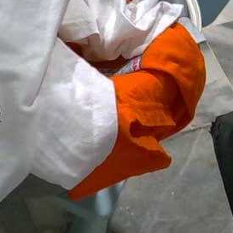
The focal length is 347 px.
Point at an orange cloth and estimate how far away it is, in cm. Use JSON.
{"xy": [153, 106], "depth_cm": 28.9}
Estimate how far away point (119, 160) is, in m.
0.29
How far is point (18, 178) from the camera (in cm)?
25.5
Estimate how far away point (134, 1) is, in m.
0.40
